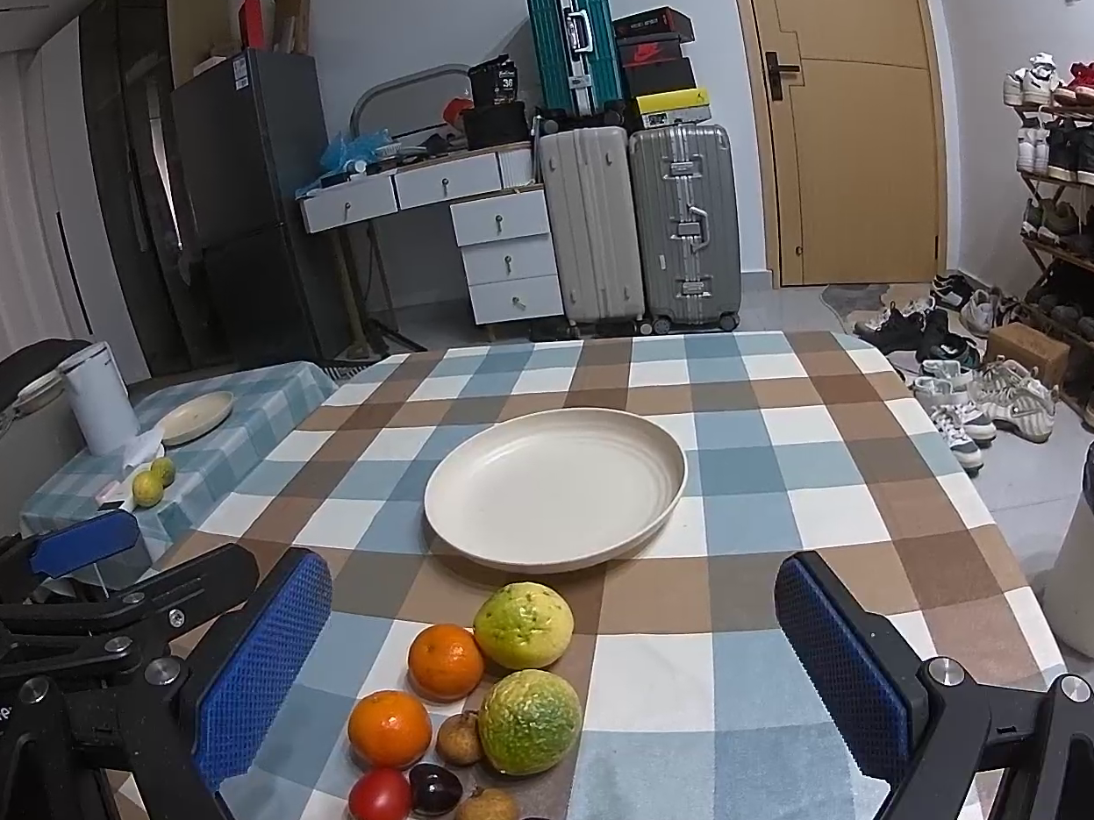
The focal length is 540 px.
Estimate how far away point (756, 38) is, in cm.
172.4
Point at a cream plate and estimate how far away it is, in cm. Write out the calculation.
Location: (555, 490)
Endpoints: (424, 513), (687, 469)
Size in pixels = √((687 − 424)² + (513 − 469)²) = 267 px
Physical size ≈ 19.6 cm
Distance from the camera = focal length × physical size / size in pixels = 540 × 19.6 / 267 = 39.6 cm
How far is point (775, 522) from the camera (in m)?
0.346
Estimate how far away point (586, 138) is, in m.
1.633
